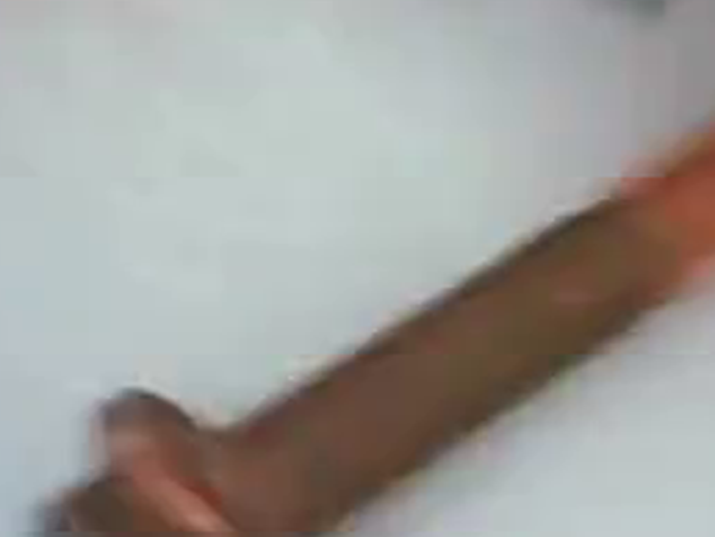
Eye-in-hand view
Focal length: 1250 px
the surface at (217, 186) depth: 0.197 meters
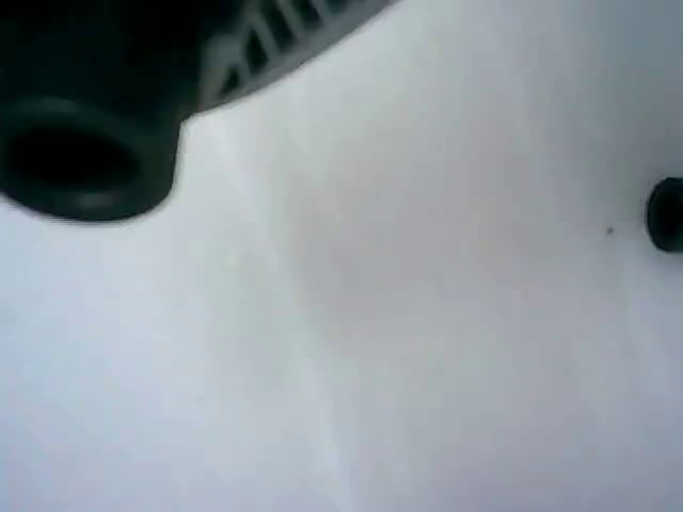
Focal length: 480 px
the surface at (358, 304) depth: 0.240 meters
